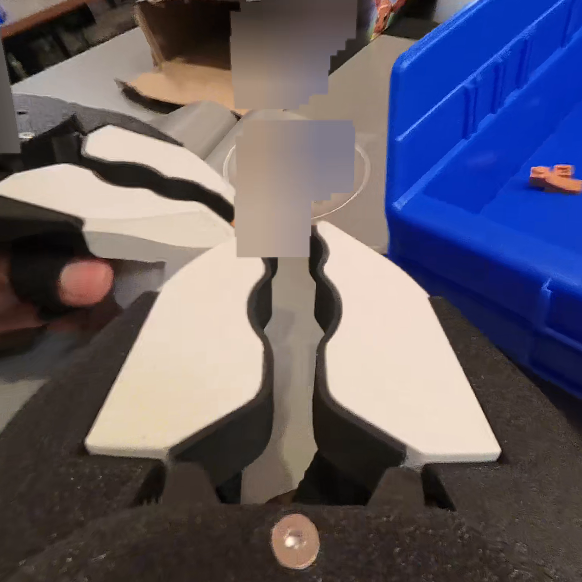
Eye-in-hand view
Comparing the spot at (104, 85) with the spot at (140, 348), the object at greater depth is the spot at (104, 85).
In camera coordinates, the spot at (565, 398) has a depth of 0.180m.
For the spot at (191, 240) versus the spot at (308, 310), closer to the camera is the spot at (191, 240).
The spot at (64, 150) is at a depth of 0.179m.
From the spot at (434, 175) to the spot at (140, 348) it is 0.137m.
